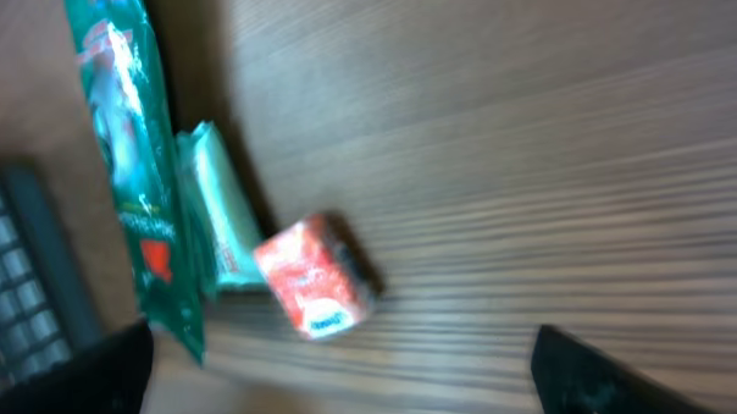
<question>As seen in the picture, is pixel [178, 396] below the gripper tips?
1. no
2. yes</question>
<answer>2</answer>
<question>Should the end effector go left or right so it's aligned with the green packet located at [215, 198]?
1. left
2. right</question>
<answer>1</answer>
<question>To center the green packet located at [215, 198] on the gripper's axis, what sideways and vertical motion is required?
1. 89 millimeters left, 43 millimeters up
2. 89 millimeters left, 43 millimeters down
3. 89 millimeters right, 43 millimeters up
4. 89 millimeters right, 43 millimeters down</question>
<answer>2</answer>
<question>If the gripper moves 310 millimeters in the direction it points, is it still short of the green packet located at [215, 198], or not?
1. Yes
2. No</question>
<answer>2</answer>
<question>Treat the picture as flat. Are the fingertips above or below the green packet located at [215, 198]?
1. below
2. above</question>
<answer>1</answer>
